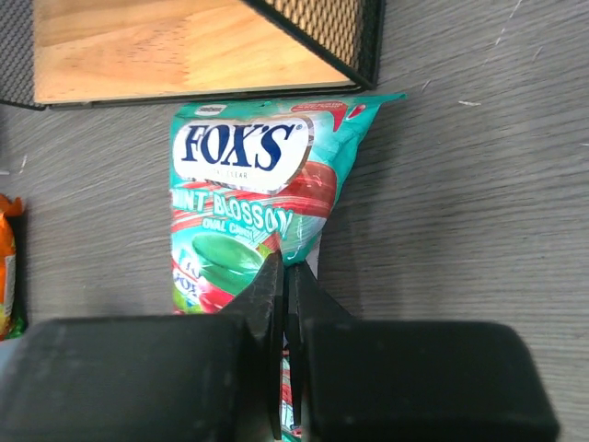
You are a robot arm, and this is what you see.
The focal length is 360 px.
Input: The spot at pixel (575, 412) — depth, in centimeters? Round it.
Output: 13 centimeters from the camera.
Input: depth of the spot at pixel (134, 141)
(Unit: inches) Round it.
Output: The camera is 10 inches from the spot at pixel (134, 141).
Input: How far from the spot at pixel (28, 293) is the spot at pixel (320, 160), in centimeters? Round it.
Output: 37 centimeters or so.
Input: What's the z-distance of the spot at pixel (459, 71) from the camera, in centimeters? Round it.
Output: 14 centimeters from the camera.
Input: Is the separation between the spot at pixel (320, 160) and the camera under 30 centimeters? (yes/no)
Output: yes
